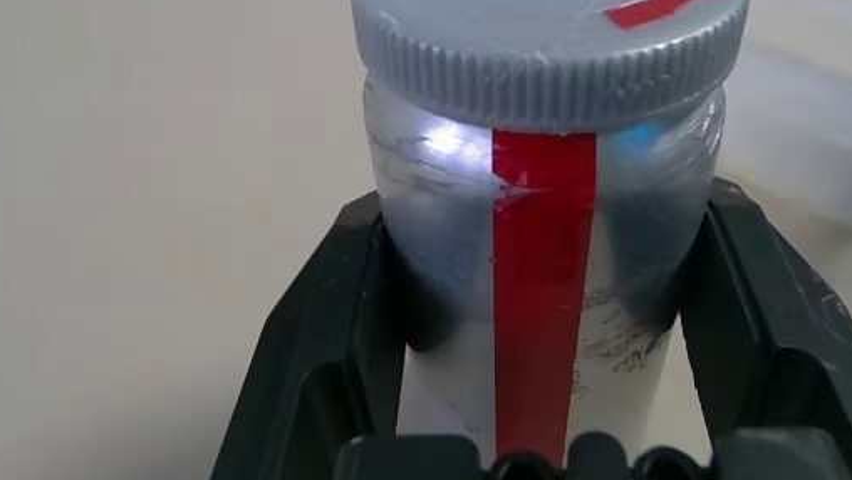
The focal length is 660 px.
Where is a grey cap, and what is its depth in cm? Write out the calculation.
Location: (510, 15)
Edge pixels: (353, 7), (742, 24)
Size in pixels = √((742 - 353)² + (24 - 7)²) = 389 px
Actual size ≈ 4.5 cm
Distance from the camera = focal length × actual size / size in pixels = 660 × 4.5 / 389 = 7.6 cm
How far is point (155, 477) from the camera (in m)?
0.138
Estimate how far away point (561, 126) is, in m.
0.071
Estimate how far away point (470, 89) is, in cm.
6.9
